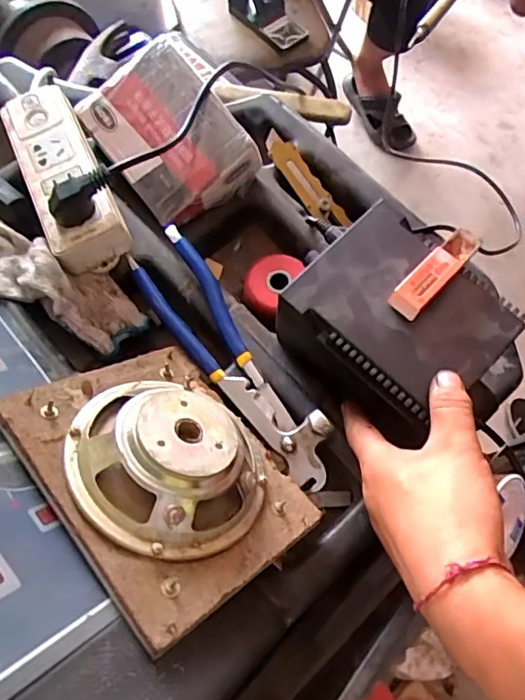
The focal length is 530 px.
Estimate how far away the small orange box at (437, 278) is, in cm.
35.9
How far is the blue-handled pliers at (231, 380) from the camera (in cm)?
40.2
